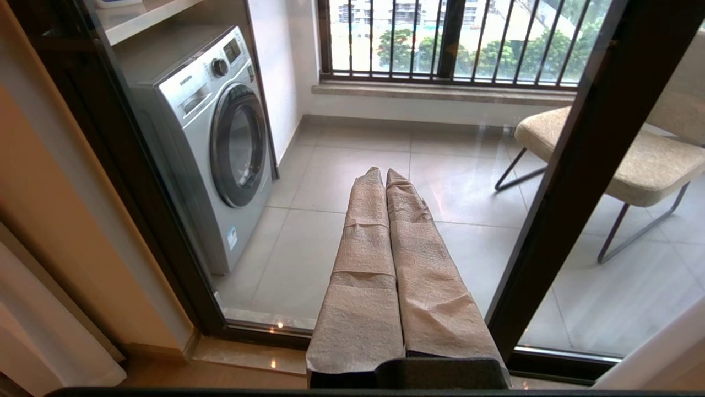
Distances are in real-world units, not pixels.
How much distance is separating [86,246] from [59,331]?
0.277 m

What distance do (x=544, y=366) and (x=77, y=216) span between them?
1.489 m

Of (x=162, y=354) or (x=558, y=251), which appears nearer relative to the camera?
(x=558, y=251)

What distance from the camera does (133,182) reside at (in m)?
0.835

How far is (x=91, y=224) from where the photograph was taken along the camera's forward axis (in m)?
0.810

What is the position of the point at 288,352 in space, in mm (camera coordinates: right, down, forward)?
(-220, 488, 1242)

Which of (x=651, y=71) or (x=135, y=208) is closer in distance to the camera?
(x=651, y=71)

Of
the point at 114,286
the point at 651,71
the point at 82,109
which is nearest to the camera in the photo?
the point at 651,71

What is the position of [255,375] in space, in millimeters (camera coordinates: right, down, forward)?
(-321, 546, 1193)

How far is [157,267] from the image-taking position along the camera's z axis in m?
1.027

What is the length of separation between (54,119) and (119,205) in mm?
246

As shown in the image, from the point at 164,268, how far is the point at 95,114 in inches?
19.05

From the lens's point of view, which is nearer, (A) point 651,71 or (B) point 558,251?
(A) point 651,71

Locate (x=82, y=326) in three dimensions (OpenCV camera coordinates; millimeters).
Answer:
(-753, 320, 995)

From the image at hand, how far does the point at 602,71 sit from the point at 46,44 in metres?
0.916

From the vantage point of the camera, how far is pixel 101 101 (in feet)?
2.283

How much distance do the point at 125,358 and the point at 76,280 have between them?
0.385 m

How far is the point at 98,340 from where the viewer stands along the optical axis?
1114 mm

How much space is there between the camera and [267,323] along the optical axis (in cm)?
126.4

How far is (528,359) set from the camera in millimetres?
1259

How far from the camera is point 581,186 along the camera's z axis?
2.207 feet

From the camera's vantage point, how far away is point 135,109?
739mm

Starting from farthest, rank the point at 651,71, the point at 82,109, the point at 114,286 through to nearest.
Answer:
the point at 114,286, the point at 82,109, the point at 651,71
